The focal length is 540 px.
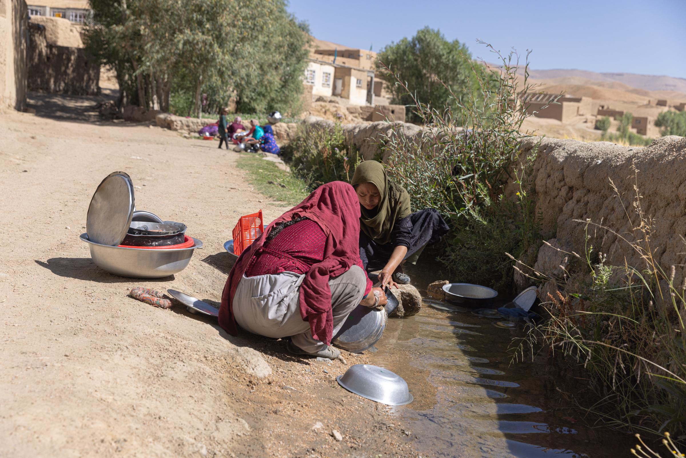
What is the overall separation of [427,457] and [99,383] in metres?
1.45

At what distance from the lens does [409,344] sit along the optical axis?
387cm

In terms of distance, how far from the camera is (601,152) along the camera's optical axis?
4.30m

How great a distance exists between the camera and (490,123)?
5586 millimetres

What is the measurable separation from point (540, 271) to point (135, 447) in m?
3.49

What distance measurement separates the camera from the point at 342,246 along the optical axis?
3.00 m

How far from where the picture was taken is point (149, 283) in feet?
12.0

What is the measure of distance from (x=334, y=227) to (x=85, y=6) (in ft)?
163

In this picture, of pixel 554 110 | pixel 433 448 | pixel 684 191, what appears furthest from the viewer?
pixel 554 110

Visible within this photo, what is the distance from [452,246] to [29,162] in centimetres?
645

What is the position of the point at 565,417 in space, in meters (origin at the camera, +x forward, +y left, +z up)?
(2.92, -1.20, -1.02)

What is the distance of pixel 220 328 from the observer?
324 cm

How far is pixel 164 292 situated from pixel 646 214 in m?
3.15

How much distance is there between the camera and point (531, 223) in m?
4.82

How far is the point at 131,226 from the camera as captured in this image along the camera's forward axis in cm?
355

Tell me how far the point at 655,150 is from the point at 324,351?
8.36 ft

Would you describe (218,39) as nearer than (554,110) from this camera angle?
Yes

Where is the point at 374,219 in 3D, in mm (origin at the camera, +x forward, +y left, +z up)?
(4066, -234, 74)

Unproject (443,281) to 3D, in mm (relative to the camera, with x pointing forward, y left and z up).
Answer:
(4984, -930, -484)

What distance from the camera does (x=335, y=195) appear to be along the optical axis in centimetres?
308

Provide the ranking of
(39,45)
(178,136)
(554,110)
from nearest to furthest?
(178,136), (39,45), (554,110)

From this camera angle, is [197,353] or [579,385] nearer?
[197,353]

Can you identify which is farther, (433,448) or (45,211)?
(45,211)
